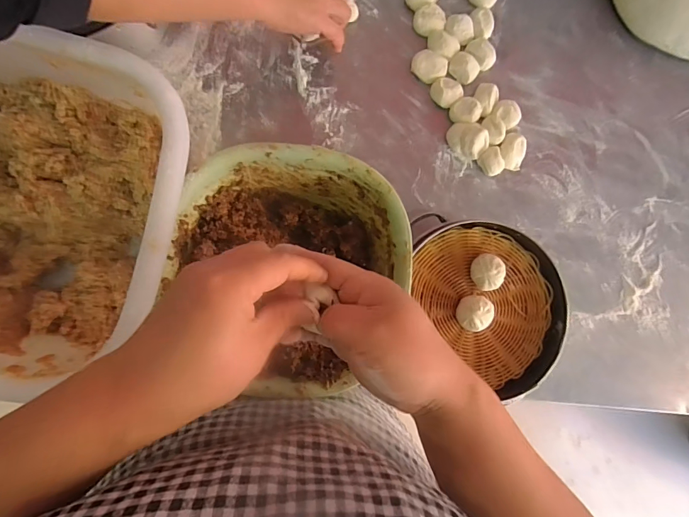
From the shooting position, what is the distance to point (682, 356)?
511mm

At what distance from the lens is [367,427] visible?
35.6cm

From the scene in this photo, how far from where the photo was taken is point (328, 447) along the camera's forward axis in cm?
24.4

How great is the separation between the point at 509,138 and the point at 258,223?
329 mm

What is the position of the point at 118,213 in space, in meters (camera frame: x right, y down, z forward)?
(-0.234, -0.046, 0.409)

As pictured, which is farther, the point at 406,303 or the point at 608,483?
the point at 608,483

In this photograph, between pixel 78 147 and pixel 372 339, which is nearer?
pixel 372 339

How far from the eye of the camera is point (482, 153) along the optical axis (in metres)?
0.491

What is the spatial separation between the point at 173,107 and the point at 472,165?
13.82 inches

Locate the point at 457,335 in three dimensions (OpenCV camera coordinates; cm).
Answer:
(12.1, 8.3, 42.9)

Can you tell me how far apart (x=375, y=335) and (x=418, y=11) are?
1.483ft

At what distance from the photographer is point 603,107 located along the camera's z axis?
0.535 metres

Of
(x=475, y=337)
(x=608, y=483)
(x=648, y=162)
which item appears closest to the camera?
(x=475, y=337)

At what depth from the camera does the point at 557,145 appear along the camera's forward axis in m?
0.517

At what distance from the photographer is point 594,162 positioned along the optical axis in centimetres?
52.1

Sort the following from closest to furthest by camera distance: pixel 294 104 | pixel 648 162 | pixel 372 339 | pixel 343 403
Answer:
pixel 372 339, pixel 343 403, pixel 294 104, pixel 648 162

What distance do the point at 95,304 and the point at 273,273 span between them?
266mm

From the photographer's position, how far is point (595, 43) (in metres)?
0.541

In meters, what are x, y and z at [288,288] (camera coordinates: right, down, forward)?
(-0.038, 0.020, 0.269)

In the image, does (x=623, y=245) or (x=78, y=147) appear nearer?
(x=78, y=147)

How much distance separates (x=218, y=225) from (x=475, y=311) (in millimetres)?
274

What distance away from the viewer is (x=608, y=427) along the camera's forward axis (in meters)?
1.288

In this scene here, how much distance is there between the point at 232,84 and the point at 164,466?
41.9cm
